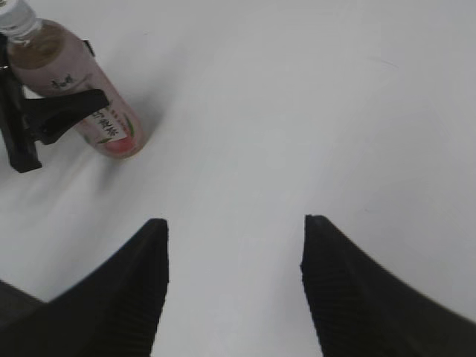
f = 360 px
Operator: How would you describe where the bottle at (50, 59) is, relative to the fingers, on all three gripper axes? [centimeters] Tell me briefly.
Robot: Should be 14.2 centimeters left, 2.9 centimeters up and 20.2 centimeters forward.
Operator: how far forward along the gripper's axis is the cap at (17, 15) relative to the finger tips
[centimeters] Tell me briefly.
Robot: Close to 18.5 centimeters.
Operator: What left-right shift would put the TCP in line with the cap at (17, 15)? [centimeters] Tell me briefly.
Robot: 15.1 centimeters left, approximately.
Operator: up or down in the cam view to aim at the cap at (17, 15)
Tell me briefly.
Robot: Shift up.
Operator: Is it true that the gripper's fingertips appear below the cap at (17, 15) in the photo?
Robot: Yes.
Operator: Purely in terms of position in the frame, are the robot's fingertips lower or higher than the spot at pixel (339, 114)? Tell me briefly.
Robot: The robot's fingertips are lower in the frame.
